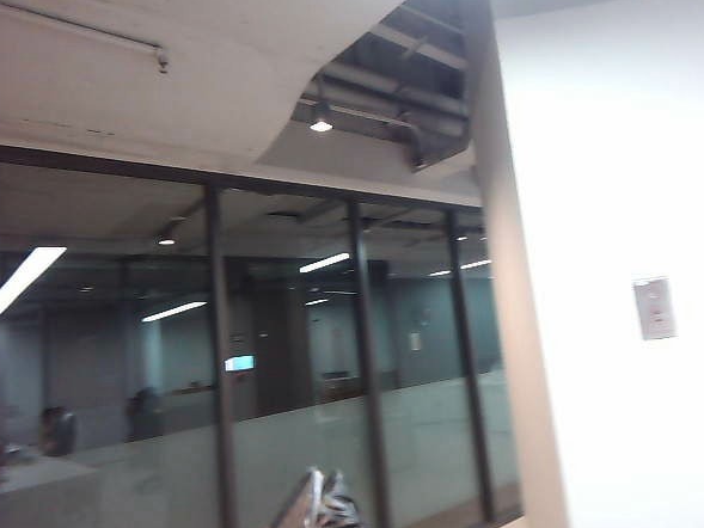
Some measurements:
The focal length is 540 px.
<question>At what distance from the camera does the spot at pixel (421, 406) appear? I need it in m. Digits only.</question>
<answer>4.023</answer>
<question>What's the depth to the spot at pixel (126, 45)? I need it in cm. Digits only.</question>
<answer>206.6</answer>
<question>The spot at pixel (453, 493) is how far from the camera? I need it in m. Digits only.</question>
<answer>3.989</answer>
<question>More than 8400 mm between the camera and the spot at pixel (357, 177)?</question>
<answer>No.</answer>
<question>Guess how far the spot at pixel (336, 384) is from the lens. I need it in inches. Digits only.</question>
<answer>143.6</answer>
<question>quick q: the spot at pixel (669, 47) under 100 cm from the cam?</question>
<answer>No.</answer>
